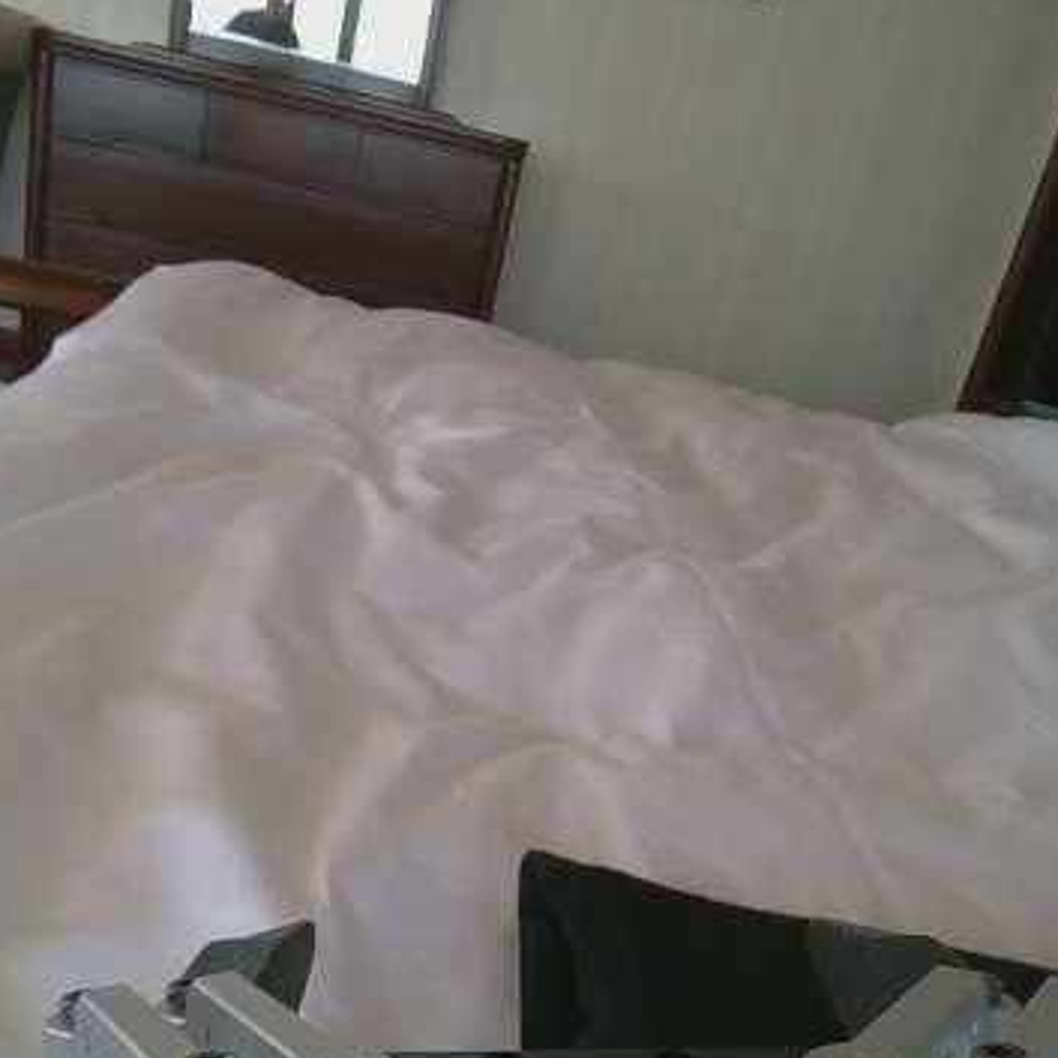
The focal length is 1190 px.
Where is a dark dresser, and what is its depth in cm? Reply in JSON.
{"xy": [169, 160], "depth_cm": 276.6}
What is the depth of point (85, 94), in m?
2.694
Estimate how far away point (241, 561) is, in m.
0.602
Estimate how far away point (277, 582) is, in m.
0.591
